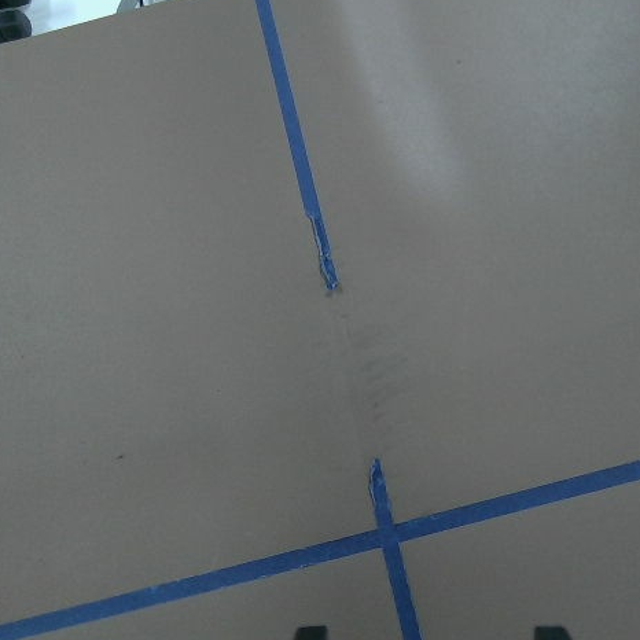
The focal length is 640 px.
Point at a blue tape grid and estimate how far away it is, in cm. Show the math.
Pixel: (66, 620)
Endpoints: (372, 477), (391, 546)
Size in the image = √((391 - 372)² + (546 - 477)²) = 72 px
Real size ≈ 3.9 cm
Depth = focal length × real size / size in the image = 640 × 3.9 / 72 = 34.7 cm
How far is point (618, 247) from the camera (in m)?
0.393
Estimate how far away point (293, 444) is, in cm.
37.6
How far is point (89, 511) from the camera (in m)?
0.374
